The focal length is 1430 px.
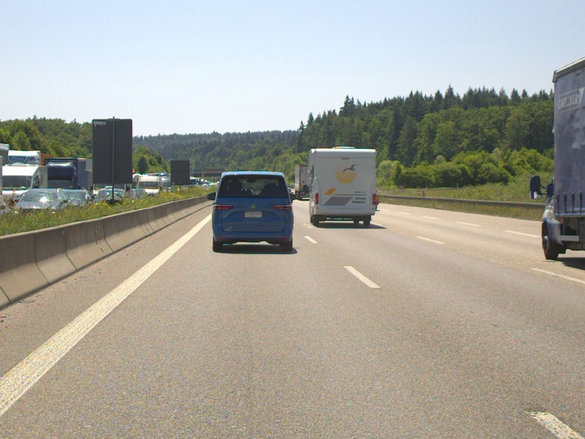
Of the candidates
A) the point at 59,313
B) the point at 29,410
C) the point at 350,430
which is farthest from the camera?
the point at 59,313

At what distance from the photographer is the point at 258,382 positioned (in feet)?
36.4

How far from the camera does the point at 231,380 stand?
11.2 metres

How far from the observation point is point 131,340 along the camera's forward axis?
14.0 m

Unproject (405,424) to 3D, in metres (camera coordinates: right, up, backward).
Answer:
(0.73, -1.31, -9.24)

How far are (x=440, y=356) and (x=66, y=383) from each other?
3665mm

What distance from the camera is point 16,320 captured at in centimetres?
1581

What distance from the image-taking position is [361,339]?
14356mm

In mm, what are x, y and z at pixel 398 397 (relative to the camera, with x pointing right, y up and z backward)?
(766, -1282, -10374)

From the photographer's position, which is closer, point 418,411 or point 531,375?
point 418,411

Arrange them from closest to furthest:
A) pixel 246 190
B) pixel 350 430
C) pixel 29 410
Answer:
pixel 350 430, pixel 29 410, pixel 246 190

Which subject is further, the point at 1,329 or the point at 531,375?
the point at 1,329

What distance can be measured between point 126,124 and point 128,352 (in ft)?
105

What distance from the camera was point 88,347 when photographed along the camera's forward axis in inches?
530

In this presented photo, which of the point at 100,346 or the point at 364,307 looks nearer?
the point at 100,346

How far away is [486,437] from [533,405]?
1.35 metres

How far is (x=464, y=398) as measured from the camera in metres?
10.4

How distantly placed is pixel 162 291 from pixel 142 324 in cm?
482

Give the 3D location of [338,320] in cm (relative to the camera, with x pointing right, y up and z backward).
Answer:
(53, -114, -1625)

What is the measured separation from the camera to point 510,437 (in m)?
8.80

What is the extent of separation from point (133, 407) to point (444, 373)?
3024 millimetres

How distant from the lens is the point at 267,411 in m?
9.71

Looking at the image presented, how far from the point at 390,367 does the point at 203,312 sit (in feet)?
17.5
